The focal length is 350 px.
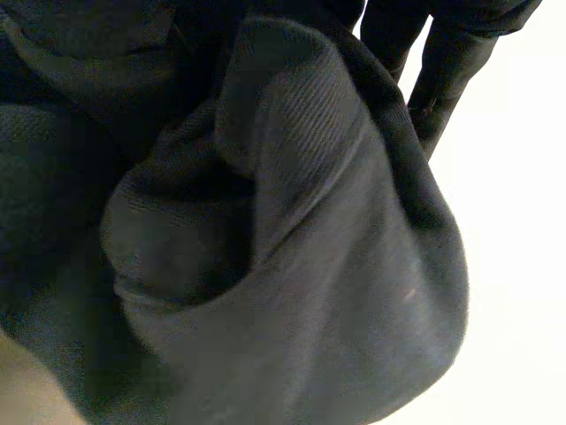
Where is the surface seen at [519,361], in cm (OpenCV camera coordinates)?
(36.6, 23.2, 52.7)

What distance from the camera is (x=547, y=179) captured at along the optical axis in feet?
1.749

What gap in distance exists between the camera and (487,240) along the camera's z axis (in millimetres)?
526

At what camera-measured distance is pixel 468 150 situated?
1.723 ft

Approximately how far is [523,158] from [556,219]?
0.108m

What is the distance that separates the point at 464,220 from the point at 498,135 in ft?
0.463

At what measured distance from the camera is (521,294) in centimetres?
52.9

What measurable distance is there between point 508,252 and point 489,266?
3.6 centimetres

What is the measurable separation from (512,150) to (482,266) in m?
0.183

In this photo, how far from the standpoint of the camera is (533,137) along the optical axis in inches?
20.96

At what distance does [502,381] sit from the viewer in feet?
1.724

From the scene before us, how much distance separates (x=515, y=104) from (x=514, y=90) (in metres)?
0.022

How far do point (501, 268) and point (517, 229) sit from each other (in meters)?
0.065

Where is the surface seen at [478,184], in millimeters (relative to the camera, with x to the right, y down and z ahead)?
(301, -38, 526)

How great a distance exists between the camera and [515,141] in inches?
20.88

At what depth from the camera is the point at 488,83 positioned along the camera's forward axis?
1.735ft

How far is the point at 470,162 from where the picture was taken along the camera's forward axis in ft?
1.723

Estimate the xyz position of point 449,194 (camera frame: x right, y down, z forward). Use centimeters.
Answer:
(25.5, -2.3, 52.1)
